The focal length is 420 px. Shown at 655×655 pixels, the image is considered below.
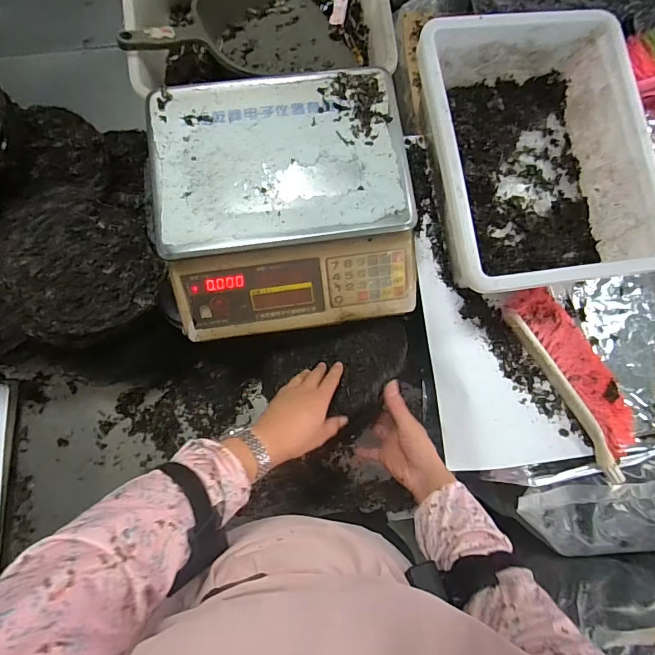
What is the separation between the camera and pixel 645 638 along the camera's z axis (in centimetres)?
58.3

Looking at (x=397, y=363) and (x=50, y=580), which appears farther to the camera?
(x=397, y=363)

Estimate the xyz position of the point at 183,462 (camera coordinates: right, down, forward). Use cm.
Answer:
(-13.2, 12.4, 39.5)

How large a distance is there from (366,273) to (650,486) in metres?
0.521

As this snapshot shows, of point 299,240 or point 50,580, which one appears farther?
point 299,240

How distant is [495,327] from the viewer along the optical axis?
0.615 m

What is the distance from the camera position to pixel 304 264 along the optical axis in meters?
0.564

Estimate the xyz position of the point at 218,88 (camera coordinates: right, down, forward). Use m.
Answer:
(-0.143, -0.315, 0.556)

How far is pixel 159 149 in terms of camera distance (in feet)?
1.785

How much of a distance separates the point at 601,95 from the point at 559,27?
0.112 metres

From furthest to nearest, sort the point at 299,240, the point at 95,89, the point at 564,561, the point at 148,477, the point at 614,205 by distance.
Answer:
the point at 95,89 → the point at 564,561 → the point at 614,205 → the point at 299,240 → the point at 148,477

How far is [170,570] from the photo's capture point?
1.110ft

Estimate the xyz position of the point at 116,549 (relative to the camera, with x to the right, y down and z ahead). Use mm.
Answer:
(-147, 155, 303)

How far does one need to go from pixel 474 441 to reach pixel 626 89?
521mm

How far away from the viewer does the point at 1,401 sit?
73.1 centimetres

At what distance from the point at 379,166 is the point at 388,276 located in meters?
0.144

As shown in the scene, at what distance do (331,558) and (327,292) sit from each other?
32.2cm

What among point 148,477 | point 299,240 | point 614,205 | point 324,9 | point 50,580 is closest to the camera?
point 50,580

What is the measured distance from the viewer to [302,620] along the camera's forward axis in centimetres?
26.5

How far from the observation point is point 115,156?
2.507ft

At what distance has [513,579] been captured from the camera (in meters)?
0.415

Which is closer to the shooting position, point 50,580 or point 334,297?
point 50,580

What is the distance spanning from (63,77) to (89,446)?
2.474ft
